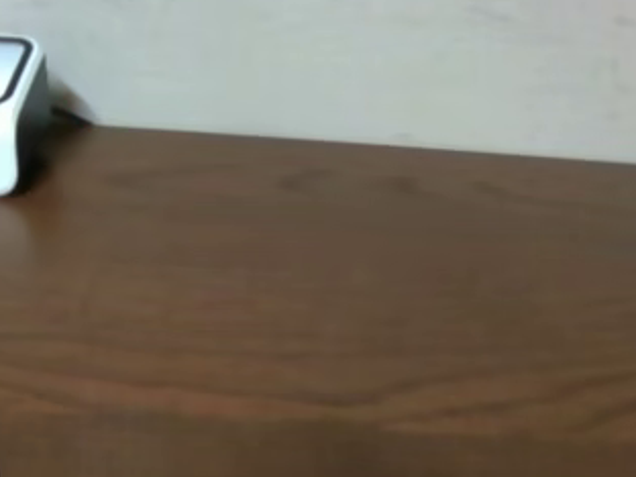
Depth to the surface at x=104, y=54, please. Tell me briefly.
Somewhere near 564 millimeters.
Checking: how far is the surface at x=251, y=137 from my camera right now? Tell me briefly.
About 599 millimeters.
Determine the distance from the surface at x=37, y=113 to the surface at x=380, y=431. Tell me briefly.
Around 371 millimeters.
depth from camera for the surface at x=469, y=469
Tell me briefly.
About 300 millimeters from the camera.
